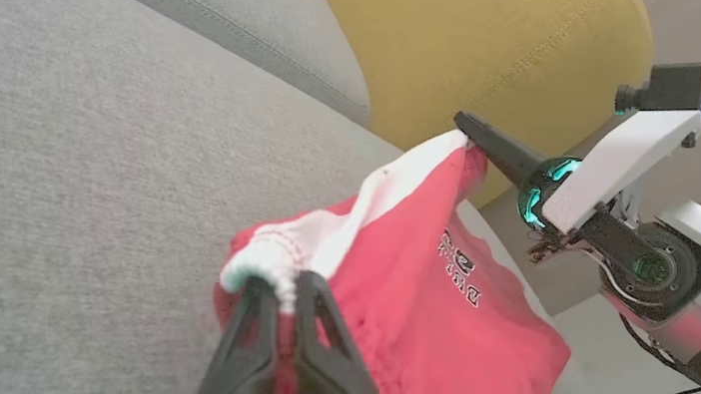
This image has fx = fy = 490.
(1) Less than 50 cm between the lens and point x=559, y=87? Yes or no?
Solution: no
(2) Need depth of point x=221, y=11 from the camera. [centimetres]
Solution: 49.2 cm
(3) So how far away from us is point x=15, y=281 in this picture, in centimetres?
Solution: 11.3 cm
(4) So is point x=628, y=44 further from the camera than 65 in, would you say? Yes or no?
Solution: no
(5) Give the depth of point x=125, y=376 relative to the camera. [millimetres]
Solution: 121 mm
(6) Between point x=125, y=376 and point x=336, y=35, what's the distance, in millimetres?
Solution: 693 mm
